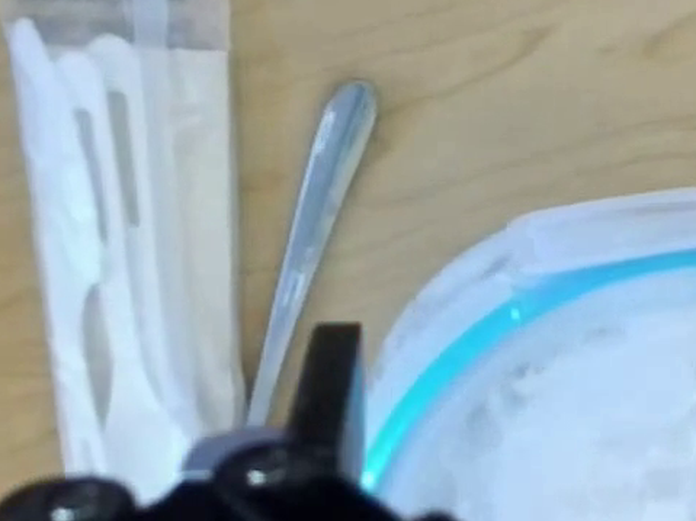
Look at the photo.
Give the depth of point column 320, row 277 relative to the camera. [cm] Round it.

I'd say 31 centimetres.

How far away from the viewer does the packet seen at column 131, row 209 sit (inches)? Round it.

Around 11 inches.

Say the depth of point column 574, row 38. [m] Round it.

The camera is 0.29 metres from point column 574, row 38.

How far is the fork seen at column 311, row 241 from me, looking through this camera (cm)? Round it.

30 centimetres.

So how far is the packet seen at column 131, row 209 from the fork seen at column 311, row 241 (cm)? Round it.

Just about 5 centimetres.

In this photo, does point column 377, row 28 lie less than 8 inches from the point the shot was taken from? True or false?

false

